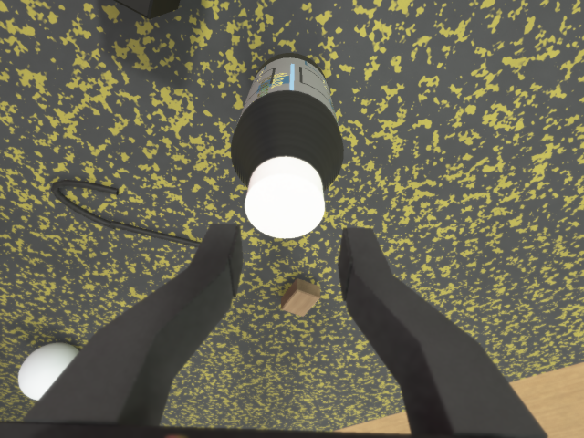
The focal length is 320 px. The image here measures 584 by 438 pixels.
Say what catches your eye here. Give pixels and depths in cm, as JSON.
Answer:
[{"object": "bottle", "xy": [287, 146], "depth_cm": 12.8}, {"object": "ball", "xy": [44, 368], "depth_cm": 38.5}, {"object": "block", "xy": [300, 297], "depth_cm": 34.2}]

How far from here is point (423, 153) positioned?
0.843 feet

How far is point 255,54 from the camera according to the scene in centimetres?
21.4

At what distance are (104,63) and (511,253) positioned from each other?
0.389 m

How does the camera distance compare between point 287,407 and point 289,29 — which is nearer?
point 289,29

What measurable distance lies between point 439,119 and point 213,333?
0.355 meters

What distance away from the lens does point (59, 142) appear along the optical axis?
25.4 centimetres

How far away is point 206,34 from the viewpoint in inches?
8.14

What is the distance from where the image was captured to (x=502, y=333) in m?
0.411

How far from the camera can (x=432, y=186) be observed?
0.276 metres

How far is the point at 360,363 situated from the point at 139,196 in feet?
1.214

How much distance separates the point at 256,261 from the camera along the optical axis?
1.096 ft

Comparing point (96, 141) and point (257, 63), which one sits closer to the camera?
point (257, 63)

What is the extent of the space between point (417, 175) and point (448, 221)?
63 millimetres

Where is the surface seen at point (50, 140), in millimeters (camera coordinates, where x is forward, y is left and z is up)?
(253, 190, 62)

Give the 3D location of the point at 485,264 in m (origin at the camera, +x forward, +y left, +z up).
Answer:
(0.333, -0.201, -0.047)

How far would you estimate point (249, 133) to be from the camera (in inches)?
5.42

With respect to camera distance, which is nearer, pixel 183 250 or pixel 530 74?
pixel 530 74
